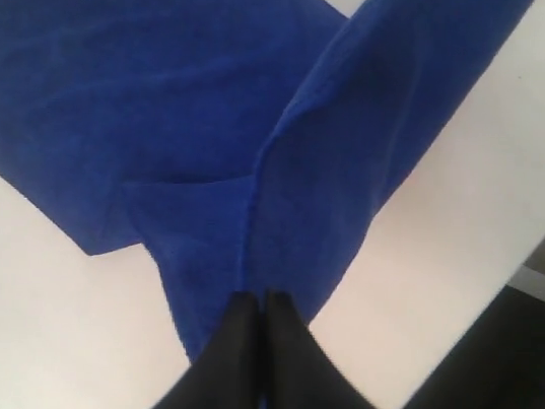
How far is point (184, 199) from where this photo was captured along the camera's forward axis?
1.284ft

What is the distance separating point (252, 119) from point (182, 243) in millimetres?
115

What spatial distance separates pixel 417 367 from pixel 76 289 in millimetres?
263

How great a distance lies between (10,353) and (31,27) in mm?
262

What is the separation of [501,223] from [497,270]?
0.04 meters

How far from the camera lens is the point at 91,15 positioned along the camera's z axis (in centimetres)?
41.4

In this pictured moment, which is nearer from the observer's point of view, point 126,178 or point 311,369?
point 311,369

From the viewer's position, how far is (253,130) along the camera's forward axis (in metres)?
0.41

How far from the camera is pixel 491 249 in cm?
39.1

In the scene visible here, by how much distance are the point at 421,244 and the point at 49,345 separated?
11.56 inches

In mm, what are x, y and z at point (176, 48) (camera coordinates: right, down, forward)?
(-80, -130, 410)

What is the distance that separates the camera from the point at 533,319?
38.9 cm

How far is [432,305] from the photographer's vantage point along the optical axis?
0.38 metres

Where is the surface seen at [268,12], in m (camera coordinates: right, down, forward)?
(-0.004, -0.162, 0.420)

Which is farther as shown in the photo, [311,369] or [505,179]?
[505,179]

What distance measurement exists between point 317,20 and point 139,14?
0.15 meters

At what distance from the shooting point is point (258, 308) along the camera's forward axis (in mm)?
106

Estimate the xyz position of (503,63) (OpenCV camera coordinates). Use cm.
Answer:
(18.9, -11.6, 41.9)

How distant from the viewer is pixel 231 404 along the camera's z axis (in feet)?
0.24

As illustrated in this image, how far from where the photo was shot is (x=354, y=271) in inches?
15.21
